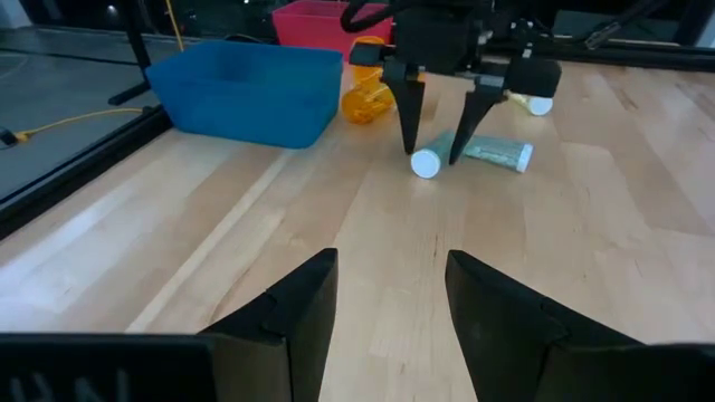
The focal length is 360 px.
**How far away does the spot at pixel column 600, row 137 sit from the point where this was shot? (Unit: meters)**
0.403

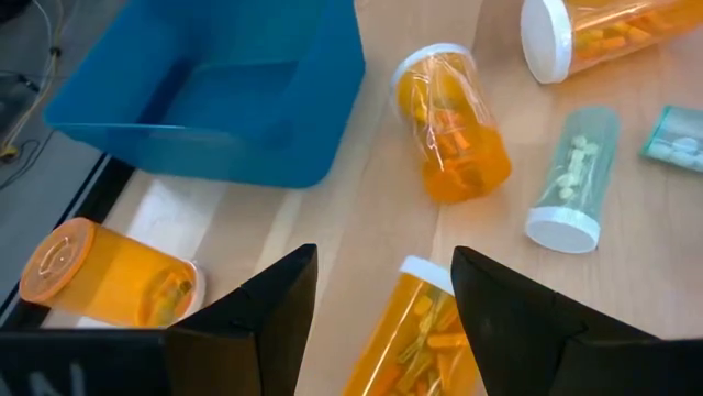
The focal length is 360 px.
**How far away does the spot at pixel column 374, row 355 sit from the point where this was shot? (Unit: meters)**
0.125

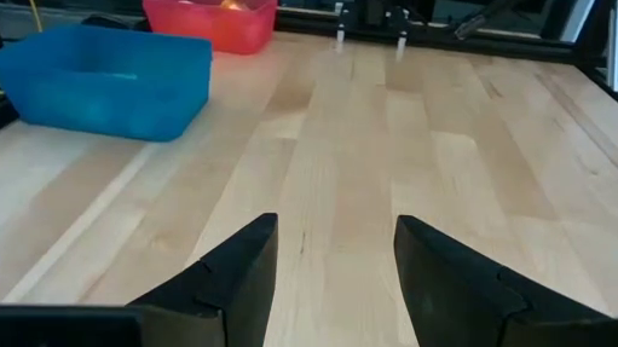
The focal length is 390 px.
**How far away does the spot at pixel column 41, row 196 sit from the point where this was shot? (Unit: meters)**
0.307

